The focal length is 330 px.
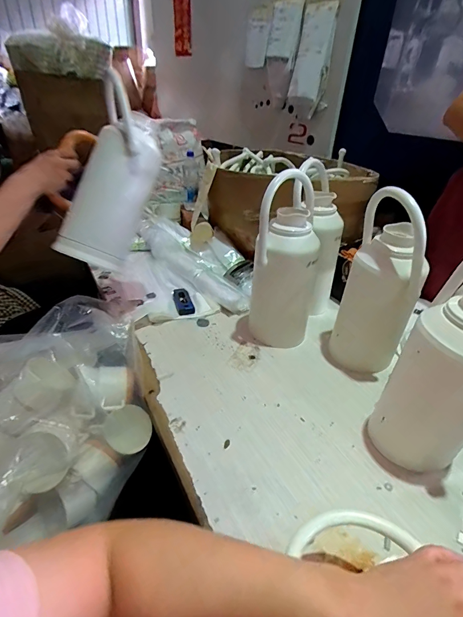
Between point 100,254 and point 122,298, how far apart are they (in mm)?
272

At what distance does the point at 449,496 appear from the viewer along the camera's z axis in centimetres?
60.2

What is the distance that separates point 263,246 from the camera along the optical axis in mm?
767

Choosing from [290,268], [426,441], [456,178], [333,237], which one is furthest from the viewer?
[456,178]

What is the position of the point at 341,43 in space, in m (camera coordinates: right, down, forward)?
(0.570, -1.369, 1.721)

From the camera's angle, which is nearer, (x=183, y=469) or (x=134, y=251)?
(x=183, y=469)

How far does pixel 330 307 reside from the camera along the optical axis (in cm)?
107.3

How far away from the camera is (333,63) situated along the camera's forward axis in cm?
178.9

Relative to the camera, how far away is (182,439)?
66.9 centimetres

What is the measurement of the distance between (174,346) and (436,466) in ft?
2.135

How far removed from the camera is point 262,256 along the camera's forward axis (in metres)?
0.778

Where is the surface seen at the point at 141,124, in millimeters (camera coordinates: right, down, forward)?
(-219, -447, 806)

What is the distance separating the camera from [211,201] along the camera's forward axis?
133.6 centimetres

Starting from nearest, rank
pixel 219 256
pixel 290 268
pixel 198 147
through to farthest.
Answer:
pixel 290 268, pixel 219 256, pixel 198 147

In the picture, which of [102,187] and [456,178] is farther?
[456,178]

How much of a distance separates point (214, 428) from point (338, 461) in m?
0.255

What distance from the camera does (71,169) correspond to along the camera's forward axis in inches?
33.21

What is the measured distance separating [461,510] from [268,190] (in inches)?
27.58

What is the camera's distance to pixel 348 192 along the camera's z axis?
105.7 centimetres

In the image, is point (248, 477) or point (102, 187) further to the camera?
point (102, 187)

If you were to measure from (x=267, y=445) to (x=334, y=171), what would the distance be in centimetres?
115.3

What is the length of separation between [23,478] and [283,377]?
553mm

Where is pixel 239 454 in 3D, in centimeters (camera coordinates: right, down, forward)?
(1.5, 28.5, 64.9)
